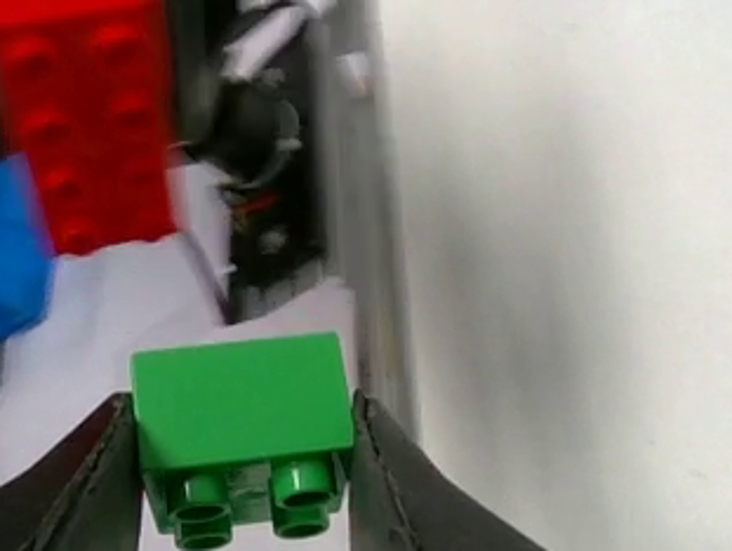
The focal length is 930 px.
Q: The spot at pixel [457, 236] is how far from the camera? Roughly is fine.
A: 0.51 meters.
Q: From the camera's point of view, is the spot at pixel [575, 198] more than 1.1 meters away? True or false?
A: false
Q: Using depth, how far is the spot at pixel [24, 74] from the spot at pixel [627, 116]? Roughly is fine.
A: That's roughly 0.35 meters.
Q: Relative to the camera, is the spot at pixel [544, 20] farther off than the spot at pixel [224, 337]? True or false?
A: false
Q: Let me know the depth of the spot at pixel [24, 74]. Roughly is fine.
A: Estimated at 0.16 meters.
